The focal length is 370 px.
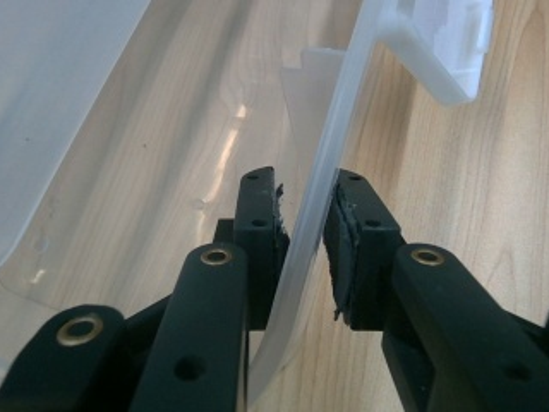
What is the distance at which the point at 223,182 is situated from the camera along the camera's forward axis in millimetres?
196

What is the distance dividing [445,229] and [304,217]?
10.9 centimetres

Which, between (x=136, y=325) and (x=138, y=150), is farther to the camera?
(x=138, y=150)

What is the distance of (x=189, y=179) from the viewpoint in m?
0.200

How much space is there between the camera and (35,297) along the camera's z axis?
0.189m

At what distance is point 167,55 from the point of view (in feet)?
0.768

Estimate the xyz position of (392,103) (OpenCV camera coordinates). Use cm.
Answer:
(6.3, -5.4, 19.7)

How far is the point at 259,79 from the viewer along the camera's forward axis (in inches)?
8.51

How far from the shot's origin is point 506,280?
15.8 cm

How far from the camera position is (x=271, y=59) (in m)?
0.220

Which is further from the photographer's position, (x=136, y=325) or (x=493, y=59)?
(x=493, y=59)

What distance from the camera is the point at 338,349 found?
0.159 meters

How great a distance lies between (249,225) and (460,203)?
128 mm

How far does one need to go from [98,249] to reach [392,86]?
0.179 m

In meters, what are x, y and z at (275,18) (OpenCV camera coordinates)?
(0.001, -0.118, 0.232)

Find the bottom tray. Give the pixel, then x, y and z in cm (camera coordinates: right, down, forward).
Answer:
(314, 213), at (0.9, 0.2, 8.7)

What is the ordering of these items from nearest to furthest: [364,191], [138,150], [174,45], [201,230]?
1. [364,191]
2. [201,230]
3. [138,150]
4. [174,45]

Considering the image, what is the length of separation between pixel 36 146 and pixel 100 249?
0.089 m
